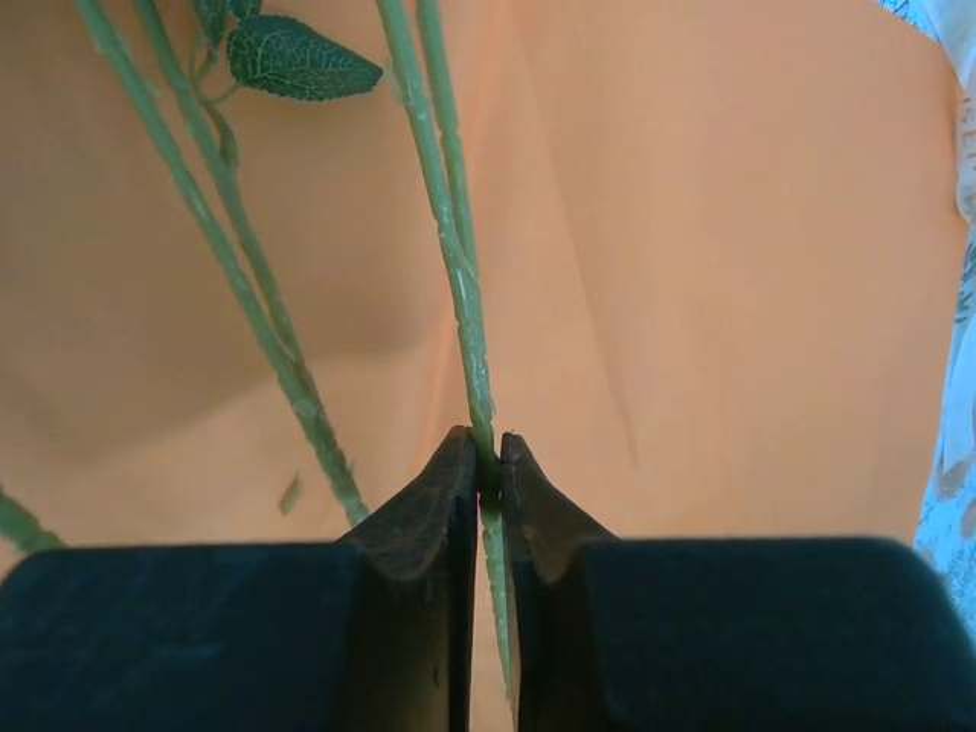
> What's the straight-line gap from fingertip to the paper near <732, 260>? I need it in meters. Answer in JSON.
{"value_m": 0.145}
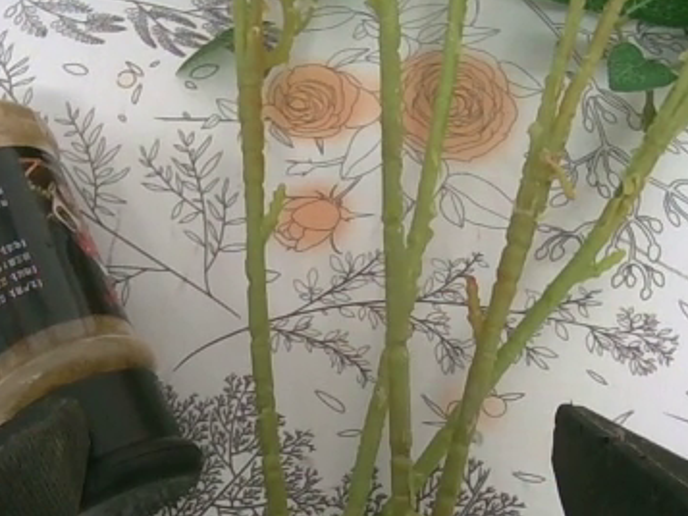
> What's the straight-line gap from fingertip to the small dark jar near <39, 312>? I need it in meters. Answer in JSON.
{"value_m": 0.068}
